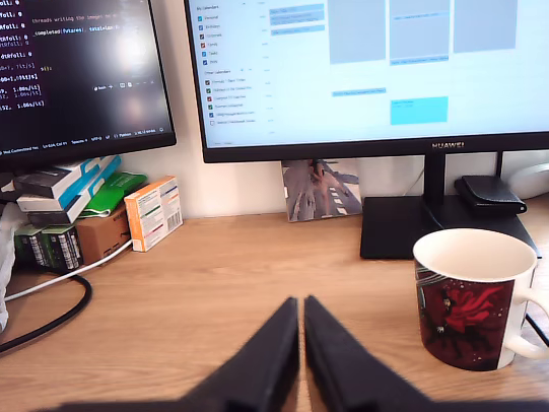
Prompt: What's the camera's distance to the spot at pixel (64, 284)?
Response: 54.9 cm

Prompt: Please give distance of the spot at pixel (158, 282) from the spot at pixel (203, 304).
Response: 8.3 cm

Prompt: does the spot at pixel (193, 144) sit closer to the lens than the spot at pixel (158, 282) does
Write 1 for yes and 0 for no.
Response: 0

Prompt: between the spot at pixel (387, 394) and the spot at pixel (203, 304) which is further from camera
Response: the spot at pixel (203, 304)

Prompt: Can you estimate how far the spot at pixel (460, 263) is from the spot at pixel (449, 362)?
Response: 7.9 cm

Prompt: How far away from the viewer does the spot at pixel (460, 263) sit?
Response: 37.3 cm

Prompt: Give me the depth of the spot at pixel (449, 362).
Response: 34.5 cm

